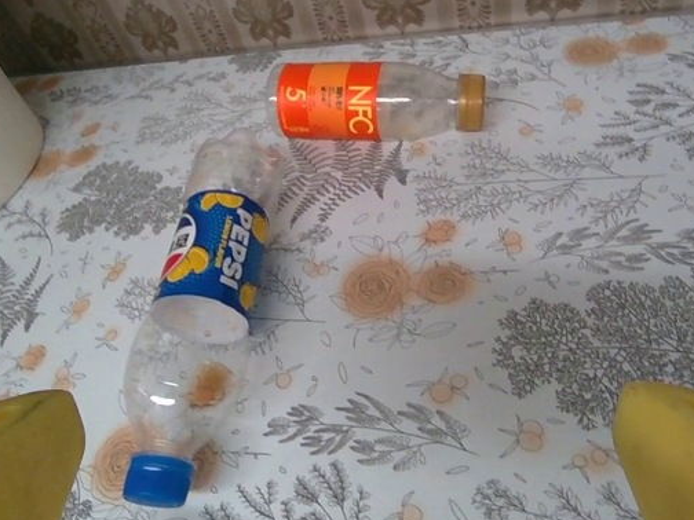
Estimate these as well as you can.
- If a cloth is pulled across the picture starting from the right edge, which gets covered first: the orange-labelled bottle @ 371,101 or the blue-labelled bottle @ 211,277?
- The orange-labelled bottle.
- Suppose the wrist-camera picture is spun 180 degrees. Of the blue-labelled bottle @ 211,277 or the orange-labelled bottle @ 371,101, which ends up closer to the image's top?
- The blue-labelled bottle.
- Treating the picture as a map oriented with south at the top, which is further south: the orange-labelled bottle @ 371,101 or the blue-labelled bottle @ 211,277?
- The orange-labelled bottle.
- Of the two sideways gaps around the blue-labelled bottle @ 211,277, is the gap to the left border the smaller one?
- Yes.
